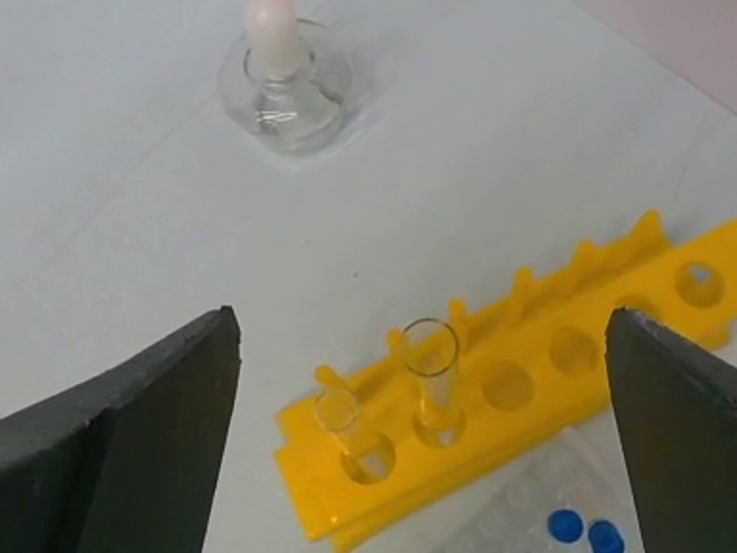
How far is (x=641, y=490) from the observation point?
0.13 metres

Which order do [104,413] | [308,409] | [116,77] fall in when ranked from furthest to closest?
[116,77] → [308,409] → [104,413]

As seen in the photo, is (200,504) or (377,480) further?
(377,480)

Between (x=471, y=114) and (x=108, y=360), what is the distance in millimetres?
257

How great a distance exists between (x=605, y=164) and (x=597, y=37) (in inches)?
3.72

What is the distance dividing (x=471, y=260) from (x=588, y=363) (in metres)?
0.12

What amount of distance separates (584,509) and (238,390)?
191mm

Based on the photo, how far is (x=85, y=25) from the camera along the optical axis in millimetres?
522

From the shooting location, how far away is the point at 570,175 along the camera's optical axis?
17.32 inches

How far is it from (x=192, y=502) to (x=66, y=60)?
18.20 inches

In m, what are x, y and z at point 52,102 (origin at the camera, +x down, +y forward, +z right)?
(-0.114, 0.501, -0.206)

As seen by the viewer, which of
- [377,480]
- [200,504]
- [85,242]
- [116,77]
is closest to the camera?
[200,504]

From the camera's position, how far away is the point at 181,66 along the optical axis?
501 millimetres

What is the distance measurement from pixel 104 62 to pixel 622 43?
0.34m

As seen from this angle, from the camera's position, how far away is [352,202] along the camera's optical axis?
0.45 m

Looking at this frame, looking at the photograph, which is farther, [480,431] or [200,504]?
[480,431]

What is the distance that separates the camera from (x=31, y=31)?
1.724ft

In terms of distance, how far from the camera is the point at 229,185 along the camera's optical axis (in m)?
0.46

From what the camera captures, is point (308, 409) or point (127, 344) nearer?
point (308, 409)

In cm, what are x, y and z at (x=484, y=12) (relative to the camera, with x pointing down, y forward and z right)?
(-17.7, 49.0, 7.8)

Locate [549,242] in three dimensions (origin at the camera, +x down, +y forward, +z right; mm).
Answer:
(-19, 426, 105)

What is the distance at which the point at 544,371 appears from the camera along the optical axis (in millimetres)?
329

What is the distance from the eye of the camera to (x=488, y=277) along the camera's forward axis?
1.389 feet
